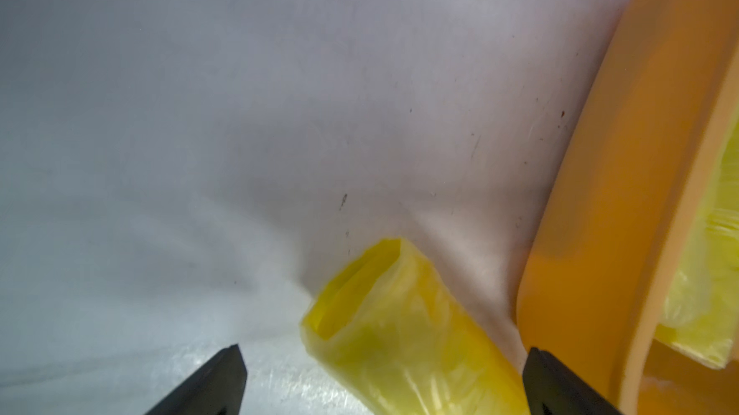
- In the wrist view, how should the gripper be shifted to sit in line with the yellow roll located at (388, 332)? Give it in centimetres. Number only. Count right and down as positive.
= (-0.3, -1.2)
